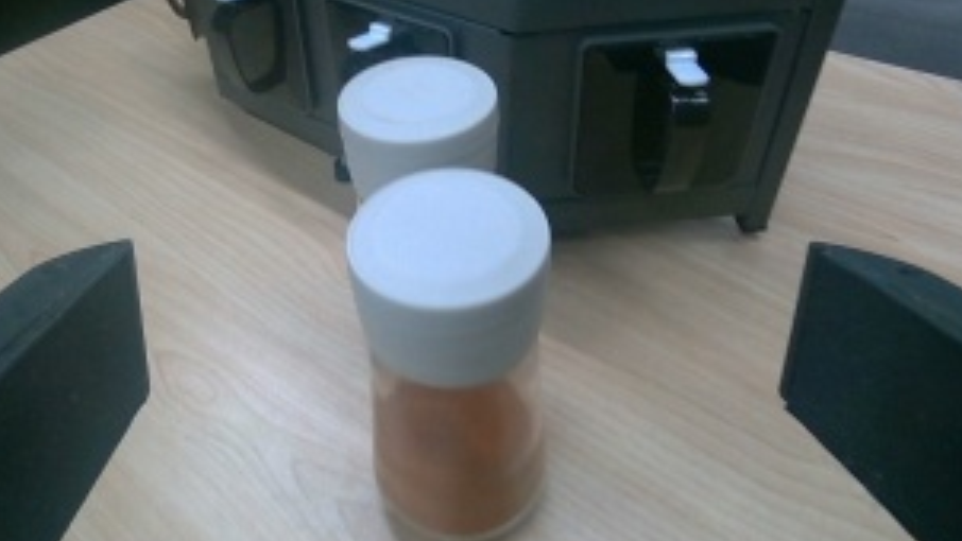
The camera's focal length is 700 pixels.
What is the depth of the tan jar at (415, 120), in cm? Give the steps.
Physical span ≈ 6.2 cm
Edge pixels: (341, 137), (499, 102)
Span in pixels = √((499 − 341)² + (137 − 102)²) = 162 px
Depth = focal length × physical span / span in pixels = 700 × 6.2 / 162 = 26.8 cm
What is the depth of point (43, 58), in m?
0.668
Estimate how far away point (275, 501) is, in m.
0.311
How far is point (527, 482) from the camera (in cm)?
26.8
